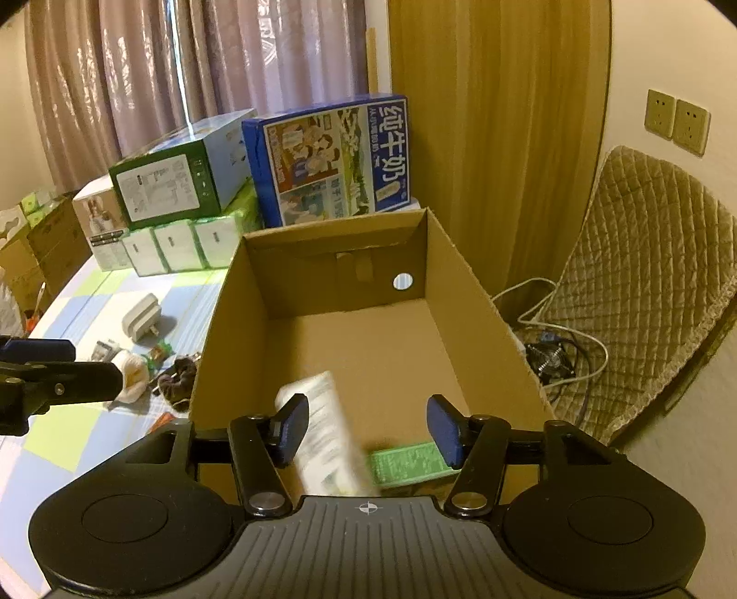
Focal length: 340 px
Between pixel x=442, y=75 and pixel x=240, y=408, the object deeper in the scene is pixel x=442, y=75.
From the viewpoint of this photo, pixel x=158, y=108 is 113.0 centimetres away.
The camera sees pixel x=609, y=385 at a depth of 56.3 centimetres.
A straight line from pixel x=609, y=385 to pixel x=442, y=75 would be 69.2 centimetres long.
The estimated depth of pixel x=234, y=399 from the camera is 26.7 centimetres.
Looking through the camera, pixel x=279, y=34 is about 99.3 centimetres away.
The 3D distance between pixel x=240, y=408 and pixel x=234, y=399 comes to 1.5 centimetres.
